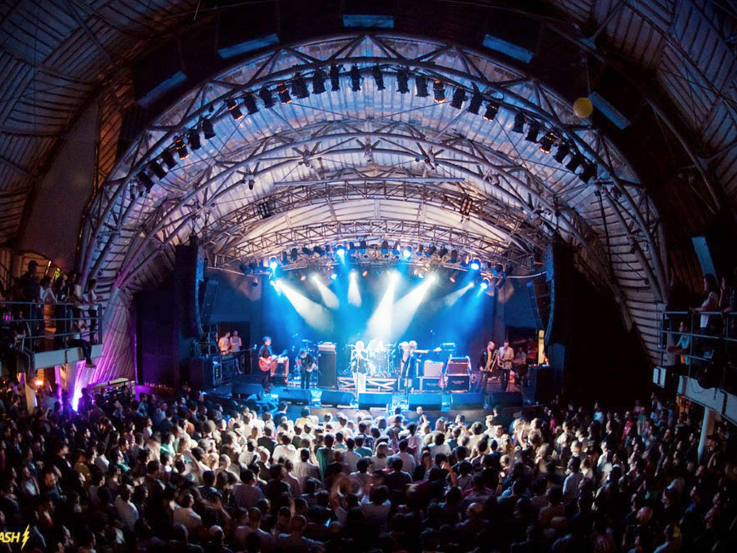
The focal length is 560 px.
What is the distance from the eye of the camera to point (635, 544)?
16.7ft

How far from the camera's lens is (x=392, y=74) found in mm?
11301

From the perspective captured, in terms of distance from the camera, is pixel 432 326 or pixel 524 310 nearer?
pixel 524 310

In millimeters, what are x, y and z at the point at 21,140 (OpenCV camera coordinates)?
(-6996, -2737, 11247)

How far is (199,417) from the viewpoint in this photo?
11.0 meters

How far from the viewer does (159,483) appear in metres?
6.14

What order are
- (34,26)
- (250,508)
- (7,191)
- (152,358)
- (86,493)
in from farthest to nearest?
(152,358), (7,191), (34,26), (86,493), (250,508)

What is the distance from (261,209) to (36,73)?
27.8 feet

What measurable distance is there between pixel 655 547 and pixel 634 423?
611 cm

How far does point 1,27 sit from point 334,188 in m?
10.6

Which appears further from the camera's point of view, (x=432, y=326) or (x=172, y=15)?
(x=432, y=326)

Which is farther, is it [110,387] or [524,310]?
[524,310]

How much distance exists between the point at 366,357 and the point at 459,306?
587 cm

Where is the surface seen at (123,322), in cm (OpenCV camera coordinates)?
(-801, 150, 1823)

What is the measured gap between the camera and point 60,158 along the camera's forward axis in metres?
12.3

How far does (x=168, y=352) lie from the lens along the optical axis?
18586 mm

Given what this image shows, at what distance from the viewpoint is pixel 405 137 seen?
521 inches

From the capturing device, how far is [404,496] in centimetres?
642

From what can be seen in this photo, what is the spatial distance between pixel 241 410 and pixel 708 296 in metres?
10.2

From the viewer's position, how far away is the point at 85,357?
1165 centimetres

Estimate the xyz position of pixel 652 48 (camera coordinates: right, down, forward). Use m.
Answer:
(4.67, -3.75, 9.26)

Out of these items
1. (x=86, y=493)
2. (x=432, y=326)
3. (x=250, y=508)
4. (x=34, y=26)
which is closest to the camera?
(x=250, y=508)

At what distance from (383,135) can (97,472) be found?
9.53 meters
